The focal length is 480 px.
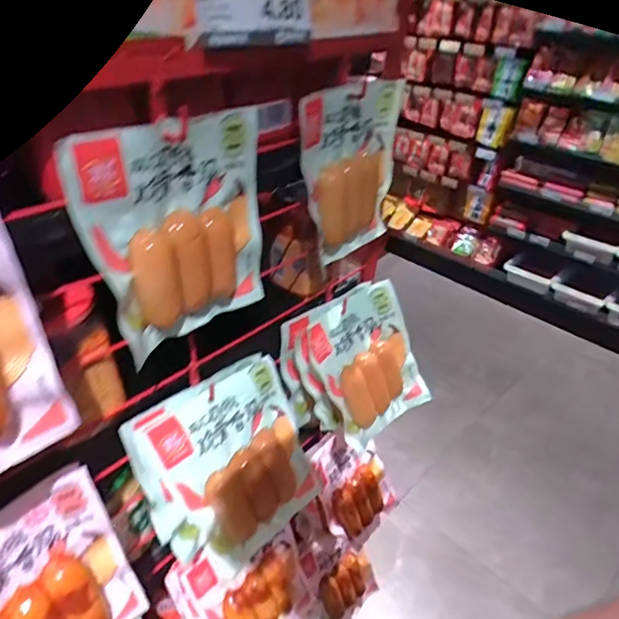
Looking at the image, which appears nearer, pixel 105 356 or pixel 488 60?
pixel 105 356

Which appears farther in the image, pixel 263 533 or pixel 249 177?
pixel 263 533

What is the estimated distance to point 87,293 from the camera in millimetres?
317

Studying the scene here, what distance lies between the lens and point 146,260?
29.6 cm

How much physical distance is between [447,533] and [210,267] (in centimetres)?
157.1

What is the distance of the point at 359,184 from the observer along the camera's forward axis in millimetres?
416

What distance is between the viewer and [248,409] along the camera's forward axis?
41.1 cm

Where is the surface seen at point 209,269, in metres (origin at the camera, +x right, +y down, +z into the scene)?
(-0.069, -0.027, 0.330)

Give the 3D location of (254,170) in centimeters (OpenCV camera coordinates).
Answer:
(-3.9, -9.8, 33.8)

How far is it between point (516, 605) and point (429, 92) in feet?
7.489

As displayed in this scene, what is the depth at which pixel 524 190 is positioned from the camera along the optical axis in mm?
2272

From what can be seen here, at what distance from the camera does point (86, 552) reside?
1.125 ft

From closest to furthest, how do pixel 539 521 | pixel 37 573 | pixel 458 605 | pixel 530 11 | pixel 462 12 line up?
1. pixel 37 573
2. pixel 458 605
3. pixel 539 521
4. pixel 530 11
5. pixel 462 12

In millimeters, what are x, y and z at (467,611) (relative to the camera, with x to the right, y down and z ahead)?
(453, 865, 1379)

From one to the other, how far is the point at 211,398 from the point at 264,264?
16.6 cm

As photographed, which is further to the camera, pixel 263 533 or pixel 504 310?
pixel 504 310

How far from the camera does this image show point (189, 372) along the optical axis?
0.390 m

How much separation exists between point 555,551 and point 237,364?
1627 millimetres

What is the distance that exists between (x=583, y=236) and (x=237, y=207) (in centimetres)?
236.8

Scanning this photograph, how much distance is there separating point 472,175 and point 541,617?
203.5 cm

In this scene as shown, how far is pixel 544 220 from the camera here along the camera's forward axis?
2310 millimetres

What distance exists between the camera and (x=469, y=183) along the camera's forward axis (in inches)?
102.11

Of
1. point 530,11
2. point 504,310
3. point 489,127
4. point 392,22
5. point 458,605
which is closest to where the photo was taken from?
point 392,22
